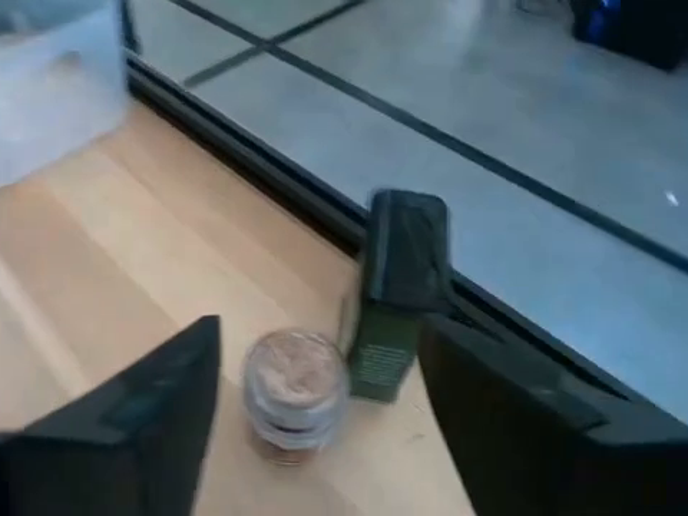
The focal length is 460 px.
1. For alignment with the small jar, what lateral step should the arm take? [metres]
0.003 m to the left
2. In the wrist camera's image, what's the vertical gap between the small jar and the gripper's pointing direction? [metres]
0.044 m down
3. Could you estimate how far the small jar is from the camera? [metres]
0.164 m
